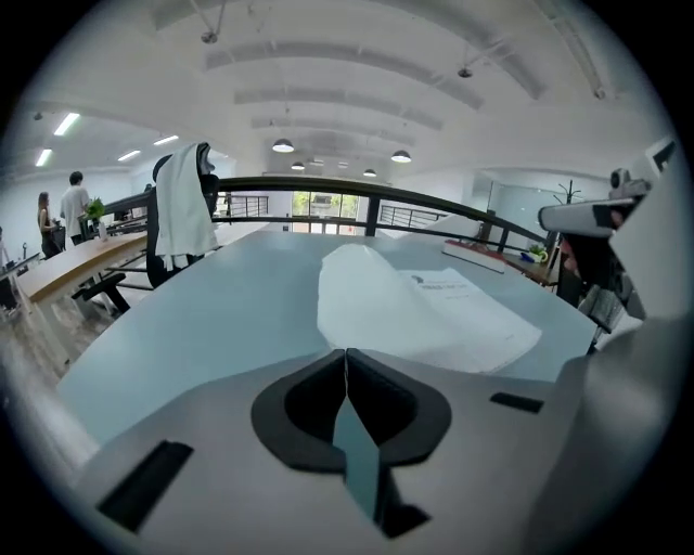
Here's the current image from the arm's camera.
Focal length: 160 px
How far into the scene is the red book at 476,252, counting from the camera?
55.7 centimeters
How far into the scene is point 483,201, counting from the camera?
376.9 centimeters
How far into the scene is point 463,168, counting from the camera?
324.2 centimeters
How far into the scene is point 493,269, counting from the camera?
51.4 centimeters
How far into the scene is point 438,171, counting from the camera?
403.3 centimeters
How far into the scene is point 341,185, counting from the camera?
80.6 centimeters
